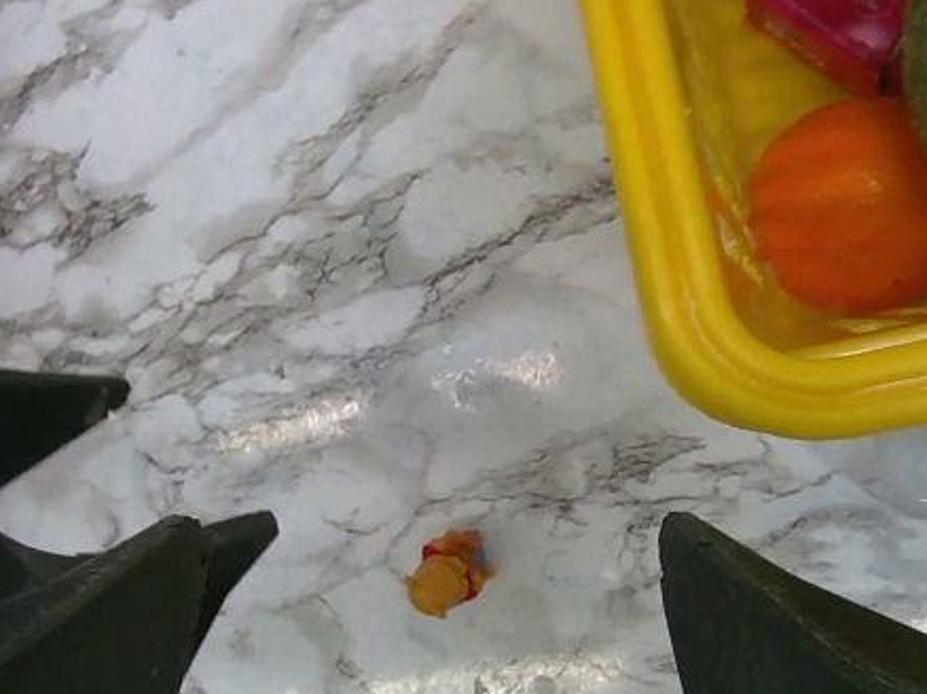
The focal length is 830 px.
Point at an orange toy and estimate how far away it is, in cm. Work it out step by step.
Pixel: (858, 225)
Endpoints: (800, 121), (907, 303)
Apparent size = √((907 - 800)² + (303 - 121)²) = 211 px
Actual size ≈ 7.3 cm
Depth = focal length × actual size / apparent size = 830 × 7.3 / 211 = 28.7 cm
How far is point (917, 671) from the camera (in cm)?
7.7
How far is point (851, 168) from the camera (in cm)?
27.0
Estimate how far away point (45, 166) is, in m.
0.47
